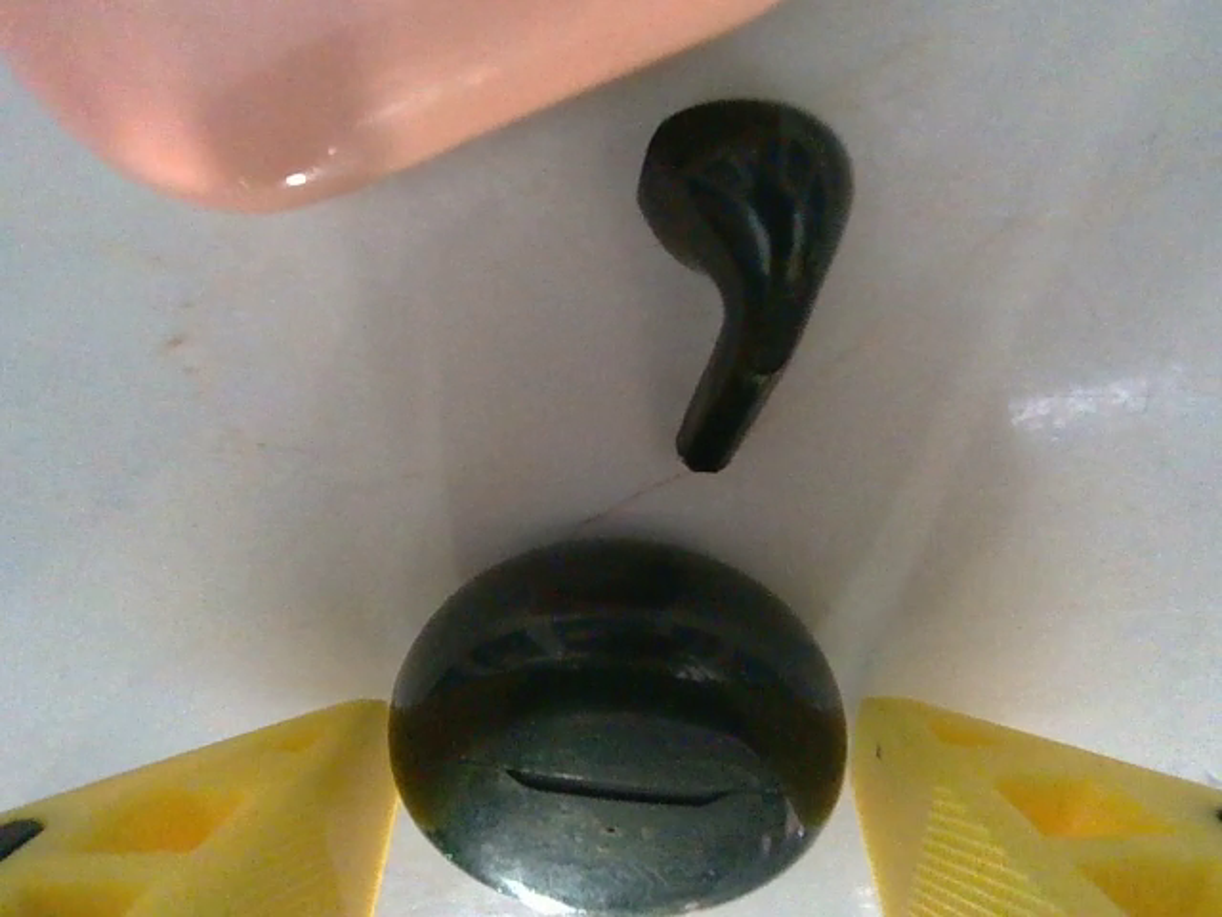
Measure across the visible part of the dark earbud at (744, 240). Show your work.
Physical size ≈ 2.8 cm
Edges: (744, 100), (744, 436)
Apparent size = 436 - 100 = 336 px
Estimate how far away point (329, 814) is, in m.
0.075
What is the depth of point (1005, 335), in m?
0.068
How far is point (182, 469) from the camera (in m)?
0.081
